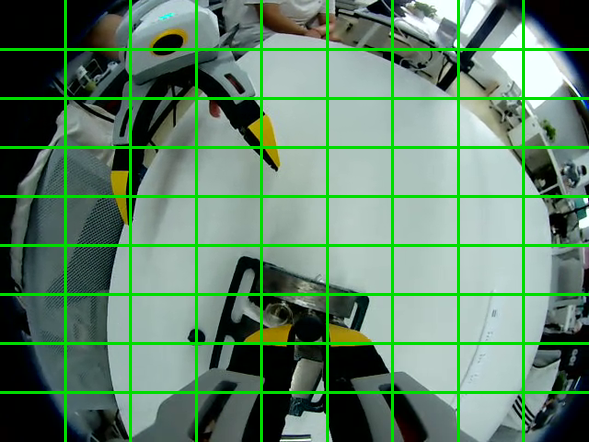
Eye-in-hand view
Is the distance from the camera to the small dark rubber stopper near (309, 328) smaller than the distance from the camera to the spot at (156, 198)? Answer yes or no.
yes
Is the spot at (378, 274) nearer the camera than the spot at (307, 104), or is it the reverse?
the spot at (378, 274)
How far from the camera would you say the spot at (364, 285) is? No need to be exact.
roughly 0.20 m
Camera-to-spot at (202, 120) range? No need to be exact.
roughly 0.22 m
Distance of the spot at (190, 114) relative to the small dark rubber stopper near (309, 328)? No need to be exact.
roughly 0.32 m
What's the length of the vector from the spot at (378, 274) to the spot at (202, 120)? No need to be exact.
roughly 0.31 m
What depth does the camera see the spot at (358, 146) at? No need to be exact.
roughly 0.23 m
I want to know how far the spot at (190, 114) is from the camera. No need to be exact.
roughly 0.22 m
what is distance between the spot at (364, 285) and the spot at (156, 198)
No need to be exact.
roughly 0.27 m
